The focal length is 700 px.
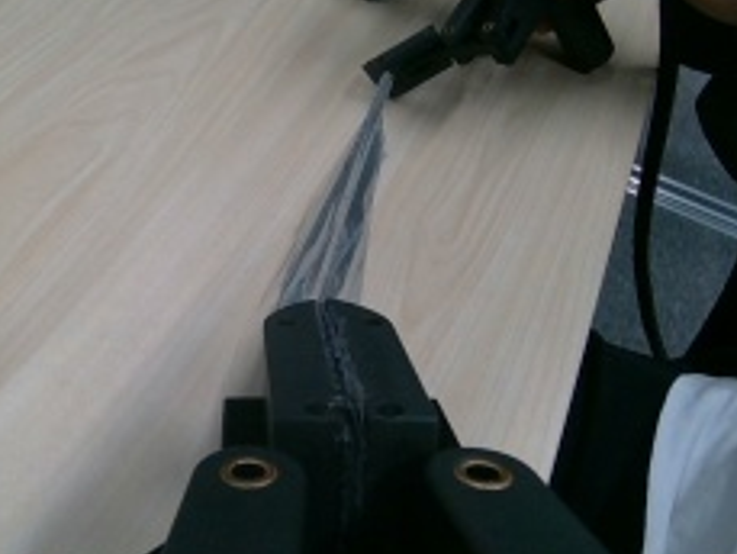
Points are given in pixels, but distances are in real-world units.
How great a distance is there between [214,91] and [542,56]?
20.2cm

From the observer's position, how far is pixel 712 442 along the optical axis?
0.36 metres

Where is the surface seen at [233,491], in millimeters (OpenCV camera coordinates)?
(-13, 21, 68)

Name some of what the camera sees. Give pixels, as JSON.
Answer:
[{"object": "sheet", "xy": [345, 217]}]

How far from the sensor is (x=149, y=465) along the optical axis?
0.23 m

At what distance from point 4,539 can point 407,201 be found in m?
0.22

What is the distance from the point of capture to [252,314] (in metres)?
0.28

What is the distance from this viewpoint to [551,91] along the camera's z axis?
0.42m

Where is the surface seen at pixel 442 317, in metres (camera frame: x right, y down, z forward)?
(0.029, 0.017, 0.297)

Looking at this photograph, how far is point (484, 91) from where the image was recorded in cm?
40.5

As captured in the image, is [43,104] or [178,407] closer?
[178,407]

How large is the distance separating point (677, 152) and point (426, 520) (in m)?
1.60

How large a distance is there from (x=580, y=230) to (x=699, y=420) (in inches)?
4.49

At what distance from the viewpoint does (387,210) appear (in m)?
0.33

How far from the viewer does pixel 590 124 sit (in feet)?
1.33

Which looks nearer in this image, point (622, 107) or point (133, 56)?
point (133, 56)

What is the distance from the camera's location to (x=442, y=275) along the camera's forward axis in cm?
31.2

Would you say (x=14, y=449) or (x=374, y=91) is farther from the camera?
(x=374, y=91)
